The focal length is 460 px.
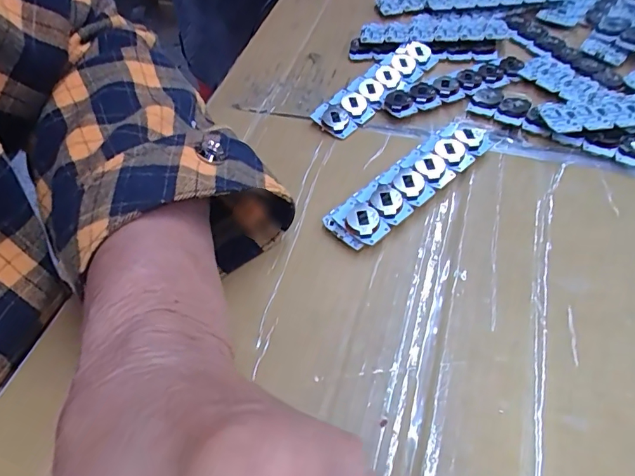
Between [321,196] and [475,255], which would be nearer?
[475,255]

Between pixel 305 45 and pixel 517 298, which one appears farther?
pixel 305 45

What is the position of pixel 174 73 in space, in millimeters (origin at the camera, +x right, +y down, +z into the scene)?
(-83, -96, 269)

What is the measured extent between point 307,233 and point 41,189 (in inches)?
5.27

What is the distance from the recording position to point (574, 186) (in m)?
0.257

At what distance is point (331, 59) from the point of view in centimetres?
35.0

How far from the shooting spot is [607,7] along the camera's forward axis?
14.27 inches

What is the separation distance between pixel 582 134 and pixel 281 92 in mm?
198

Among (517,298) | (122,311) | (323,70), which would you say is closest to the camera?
(122,311)

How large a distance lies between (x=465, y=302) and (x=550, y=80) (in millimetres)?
185

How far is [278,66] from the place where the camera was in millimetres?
356

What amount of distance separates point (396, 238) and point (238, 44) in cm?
60.4

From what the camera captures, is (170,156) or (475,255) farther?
(475,255)

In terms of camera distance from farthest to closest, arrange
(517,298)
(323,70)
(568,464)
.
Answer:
(323,70) > (517,298) > (568,464)

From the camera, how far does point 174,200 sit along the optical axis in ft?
0.610

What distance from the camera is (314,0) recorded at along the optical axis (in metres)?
0.401

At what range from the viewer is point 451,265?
9.32 inches

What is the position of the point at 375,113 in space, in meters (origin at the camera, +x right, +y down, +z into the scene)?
(0.039, -0.083, 0.308)

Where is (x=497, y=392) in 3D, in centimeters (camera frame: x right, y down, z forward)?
(7.5, 6.5, 19.4)

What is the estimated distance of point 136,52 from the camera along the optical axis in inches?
10.27

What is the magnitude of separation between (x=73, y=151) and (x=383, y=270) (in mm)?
158

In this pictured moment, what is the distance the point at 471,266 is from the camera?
0.231 metres
